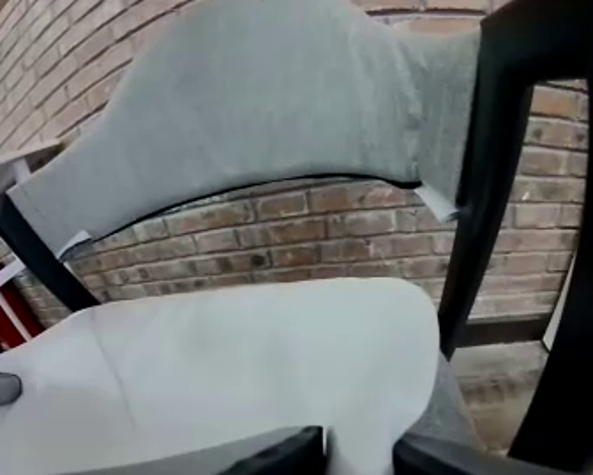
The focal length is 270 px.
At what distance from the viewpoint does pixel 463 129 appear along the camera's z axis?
0.138 metres

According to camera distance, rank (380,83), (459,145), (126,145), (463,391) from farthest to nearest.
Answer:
1. (463,391)
2. (126,145)
3. (380,83)
4. (459,145)

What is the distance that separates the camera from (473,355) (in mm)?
569

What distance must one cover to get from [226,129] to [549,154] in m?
0.573

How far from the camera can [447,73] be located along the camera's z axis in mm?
140

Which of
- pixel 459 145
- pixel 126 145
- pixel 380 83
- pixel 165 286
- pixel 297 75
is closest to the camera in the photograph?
pixel 459 145

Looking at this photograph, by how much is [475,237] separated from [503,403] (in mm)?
611

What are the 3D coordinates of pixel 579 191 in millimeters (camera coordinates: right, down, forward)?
(585, -137, 393)

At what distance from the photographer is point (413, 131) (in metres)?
0.193

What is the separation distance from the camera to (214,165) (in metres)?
0.360

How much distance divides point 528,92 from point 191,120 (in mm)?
358

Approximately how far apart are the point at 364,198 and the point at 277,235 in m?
0.207

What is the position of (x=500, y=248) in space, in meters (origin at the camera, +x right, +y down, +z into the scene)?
(0.445, 0.004, 0.492)

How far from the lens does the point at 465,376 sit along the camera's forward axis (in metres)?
0.529

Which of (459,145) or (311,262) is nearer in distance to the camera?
(459,145)

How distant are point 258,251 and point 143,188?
0.324 metres

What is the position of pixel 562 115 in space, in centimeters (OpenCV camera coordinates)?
(48.2, -26.8, 35.9)

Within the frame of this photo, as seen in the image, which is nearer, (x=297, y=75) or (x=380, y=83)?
(x=380, y=83)

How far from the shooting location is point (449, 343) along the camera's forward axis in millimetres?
199

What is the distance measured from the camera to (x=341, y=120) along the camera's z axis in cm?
26.8

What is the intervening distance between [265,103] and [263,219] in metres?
0.313

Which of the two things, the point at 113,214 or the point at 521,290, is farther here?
the point at 521,290

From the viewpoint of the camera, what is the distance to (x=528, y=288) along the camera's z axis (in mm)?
506
